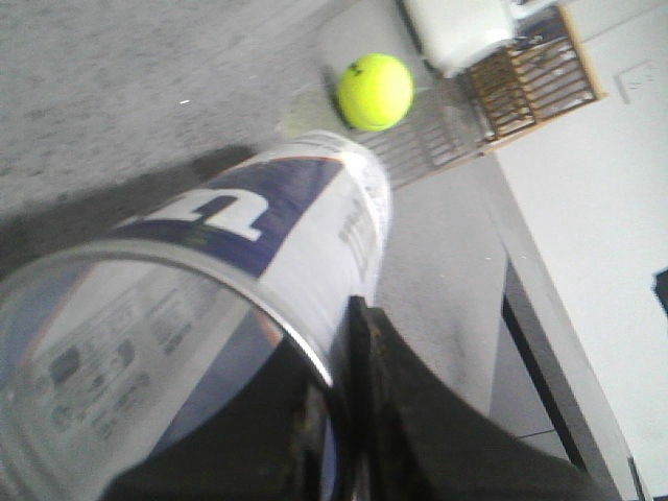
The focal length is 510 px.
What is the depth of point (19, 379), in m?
0.120
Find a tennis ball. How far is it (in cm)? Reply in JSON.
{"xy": [377, 89], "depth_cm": 43.2}
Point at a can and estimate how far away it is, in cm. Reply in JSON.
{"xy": [136, 329], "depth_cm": 15.1}
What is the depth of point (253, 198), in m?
0.130
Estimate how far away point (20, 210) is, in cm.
15.8
